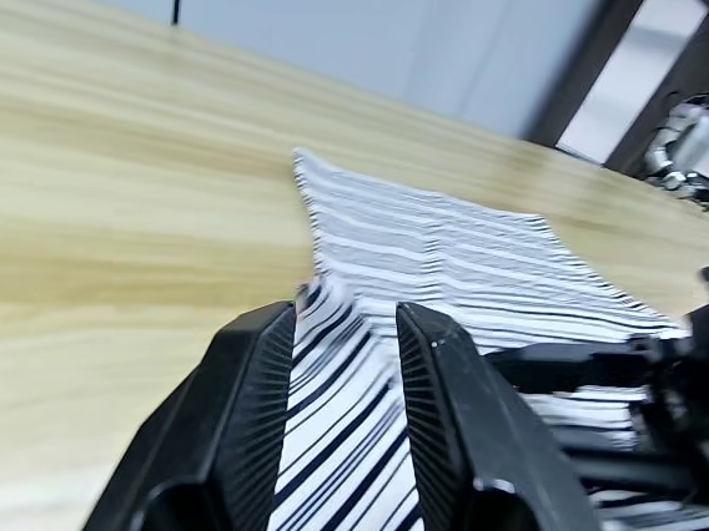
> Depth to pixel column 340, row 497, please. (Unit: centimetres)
12.4 cm
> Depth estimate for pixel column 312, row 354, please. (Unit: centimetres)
17.1 cm
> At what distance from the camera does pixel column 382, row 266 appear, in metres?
0.259 m
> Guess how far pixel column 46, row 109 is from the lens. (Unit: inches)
10.8 in
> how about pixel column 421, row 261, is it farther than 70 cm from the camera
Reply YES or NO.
NO
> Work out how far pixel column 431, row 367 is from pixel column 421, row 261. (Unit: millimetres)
221 mm
